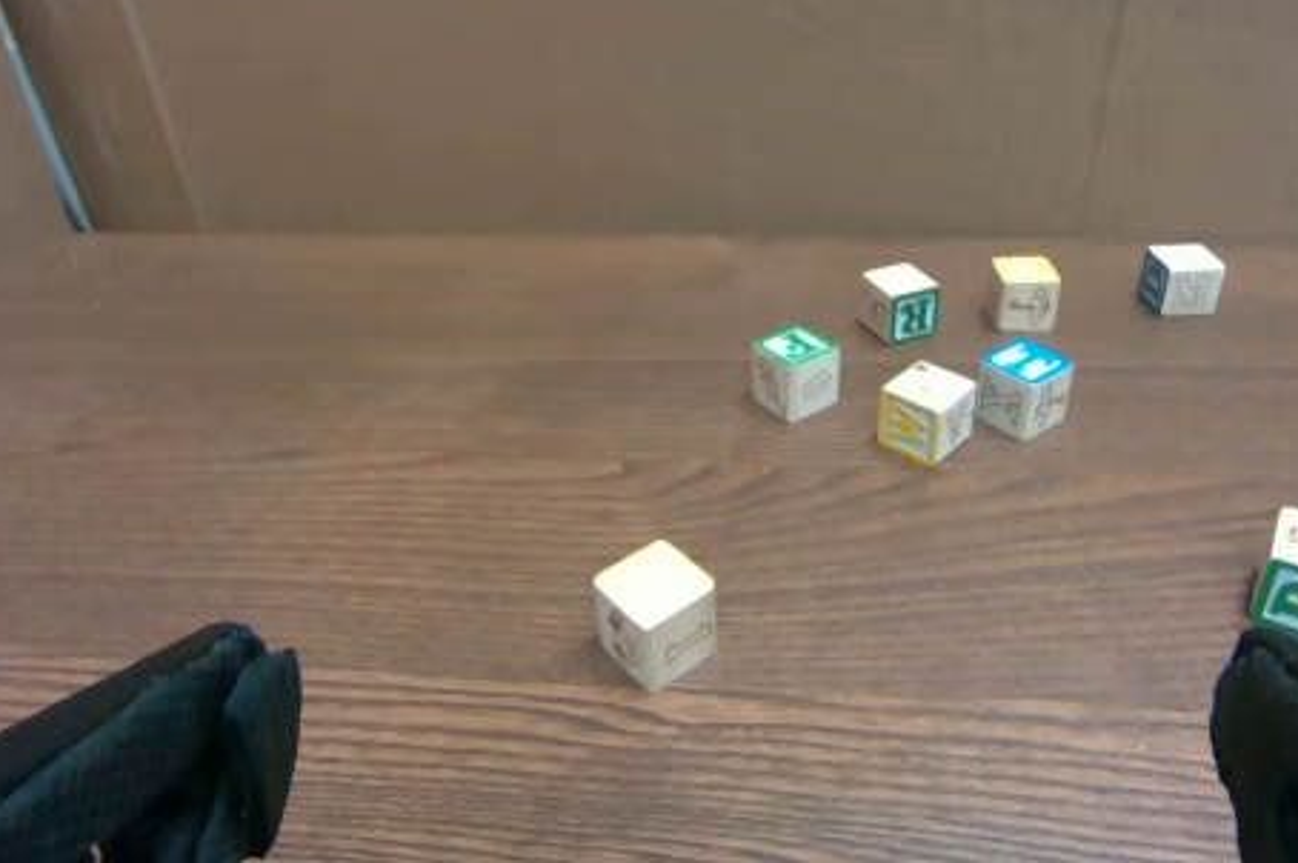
[request] Wider than 3 centimeters? I mean the pale wooden cube at (656, 592). Return a boolean.
[reply] True
[request] What's the camera depth reading for the pale wooden cube at (656, 592)? Use centimetres.
[reply] 29.7 centimeters
